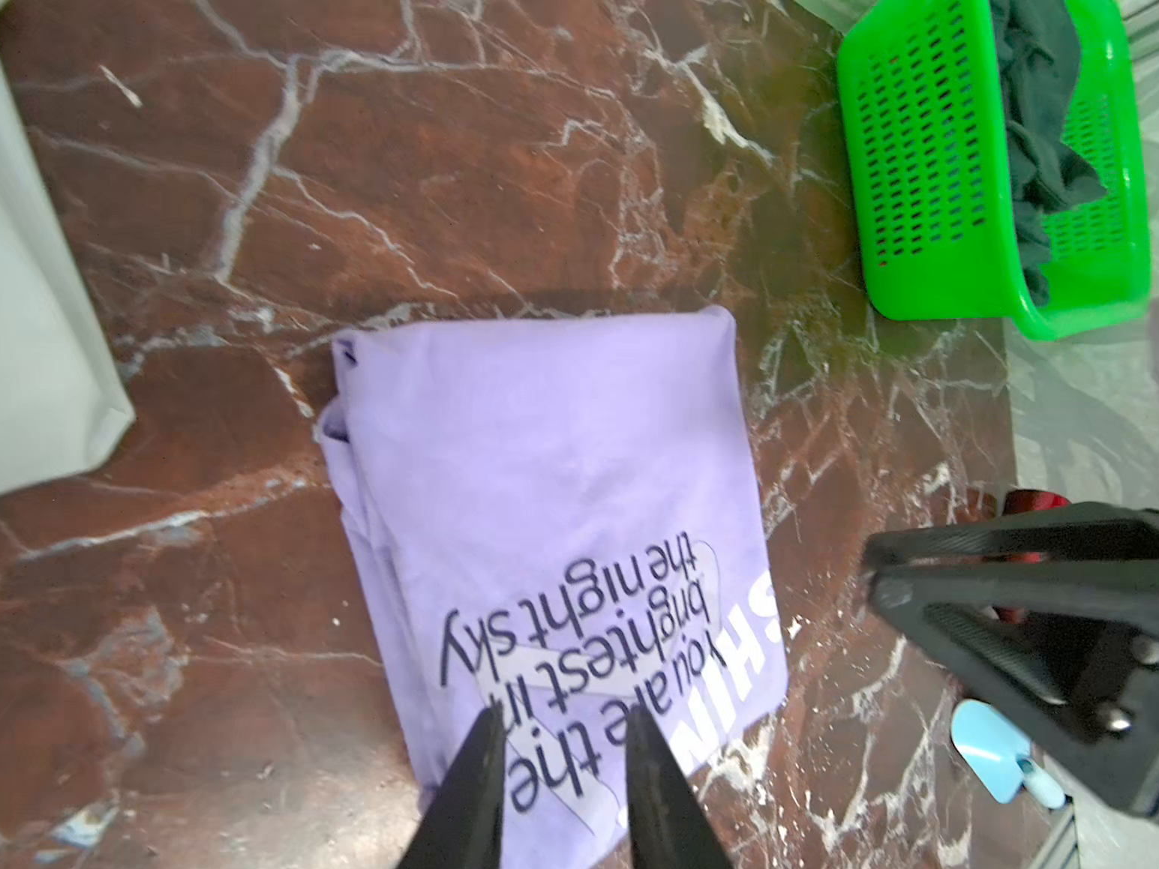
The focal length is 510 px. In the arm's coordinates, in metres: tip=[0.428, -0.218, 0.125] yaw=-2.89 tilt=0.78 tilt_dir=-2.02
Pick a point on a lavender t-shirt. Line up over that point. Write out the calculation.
Lavender t-shirt: pixel (540, 460)
Spot straight below the gripper: (425, 641)
Gap right in the image ≈ 0.045 m
Gap up in the image ≈ 0.056 m
Image right, in the arm's axes = (cos(yaw), sin(yaw)) = (cos(-2.89), sin(-2.89)) = (-0.969, -0.249)
Image up, in the arm's axes = (-sin(yaw), cos(yaw)) = (0.249, -0.969)
Move = gap right × image right + gap up × image up = 0.045 × (-0.969, -0.249) + 0.056 × (0.249, -0.969) = (-0.030, -0.065) m
Target = tip + move = (0.428, -0.218) + (-0.030, -0.065) = (0.398, -0.283) m
Distance to move = √((-0.030)² + (-0.065)²) = 0.072 m
Already lined up (within 0.02 m)? 0.072 ≥ 0.02, so no
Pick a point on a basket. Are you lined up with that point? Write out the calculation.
Basket: pixel (920, 88)
Spot straight below the gripper: (425, 641)
Gap right in the image ≈ 0.296 m
Gap up in the image ≈ 0.283 m
Image right, in the arm's axes = (cos(yaw), sin(yaw)) = (cos(-2.89), sin(-2.89)) = (-0.969, -0.249)
Image up, in the arm's axes = (-sin(yaw), cos(yaw)) = (0.249, -0.969)
Move = gap right × image right + gap up × image up = 0.296 × (-0.969, -0.249) + 0.283 × (0.249, -0.969) = (-0.216, -0.348) m
Target = tip + move = (0.428, -0.218) + (-0.216, -0.348) = (0.212, -0.566) m
Distance to move = √((-0.216)² + (-0.348)²) = 0.410 m
Lined up (within 0.02 m)? 0.410 ≥ 0.02, so no
